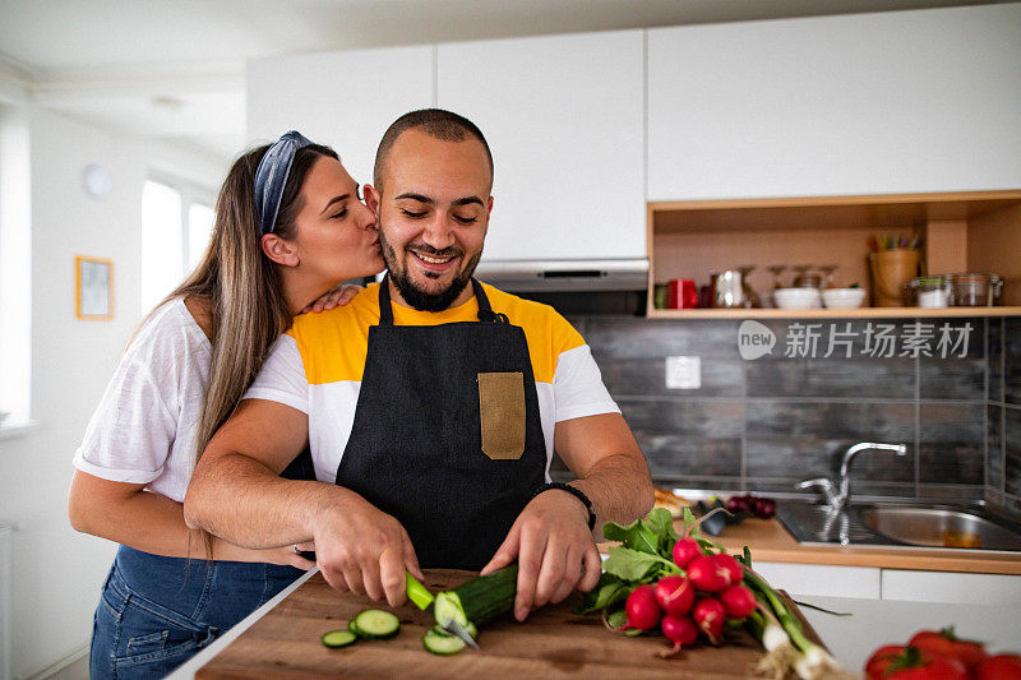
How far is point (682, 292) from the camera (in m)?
2.514
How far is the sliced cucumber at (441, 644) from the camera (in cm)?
83.1
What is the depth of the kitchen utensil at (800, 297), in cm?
239.1
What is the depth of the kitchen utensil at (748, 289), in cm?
254.5
